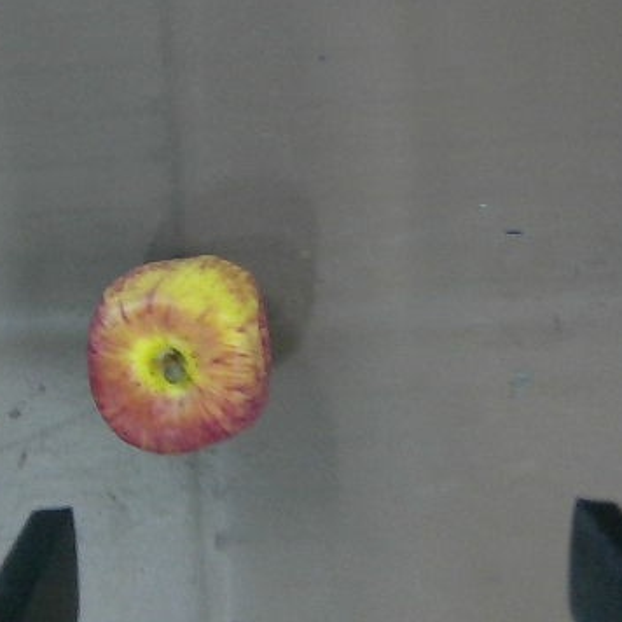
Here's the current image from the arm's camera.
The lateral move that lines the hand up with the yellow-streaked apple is 3.9 cm to the left.
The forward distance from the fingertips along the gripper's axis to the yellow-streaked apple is 10.8 cm.
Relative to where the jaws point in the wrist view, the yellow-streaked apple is 1.4 cm up.
